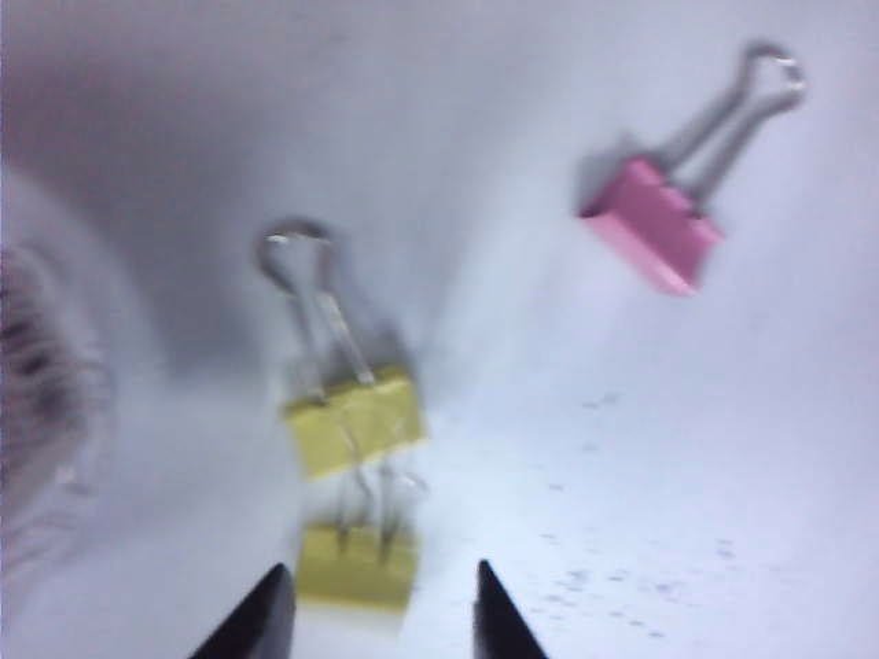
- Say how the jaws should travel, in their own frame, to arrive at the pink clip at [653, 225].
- Move the gripper 4.8 centimetres right, 3.5 centimetres up and 5.3 centimetres forward.
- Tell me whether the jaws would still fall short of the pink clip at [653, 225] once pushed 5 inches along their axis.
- Nope
